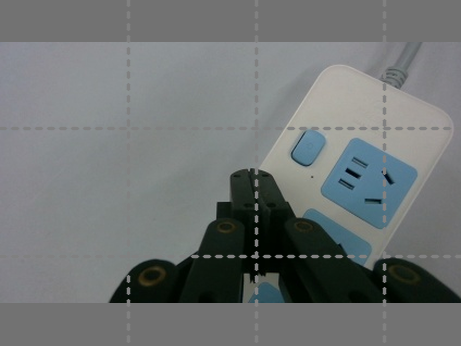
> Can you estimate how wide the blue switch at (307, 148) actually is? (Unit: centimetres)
About 1.2 cm across.
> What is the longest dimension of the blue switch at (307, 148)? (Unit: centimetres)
Looks like 1.9 cm.
